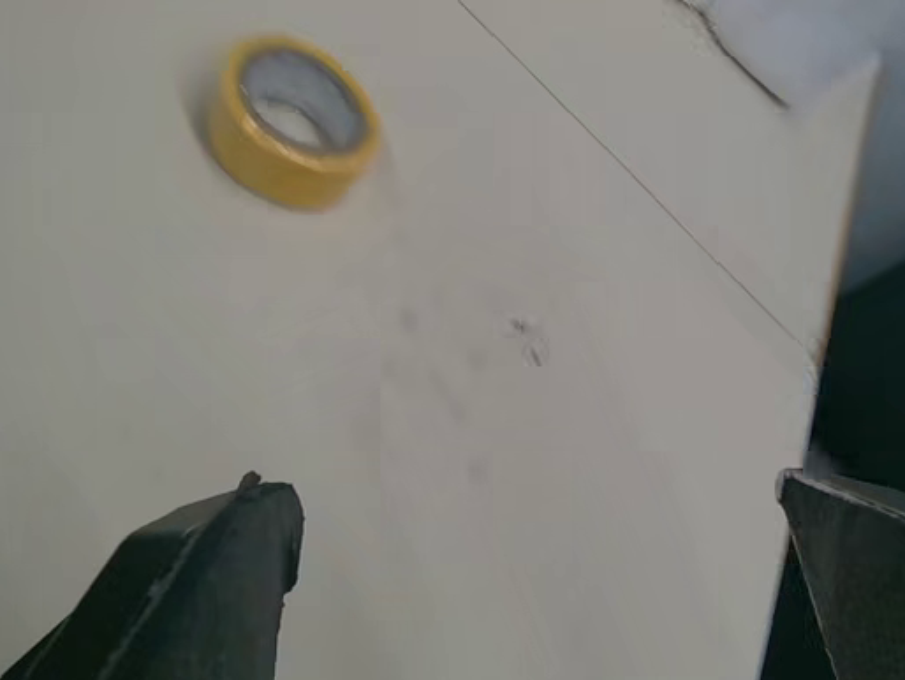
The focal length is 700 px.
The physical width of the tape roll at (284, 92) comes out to 4.4 cm.
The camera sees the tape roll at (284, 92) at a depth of 19.8 cm.
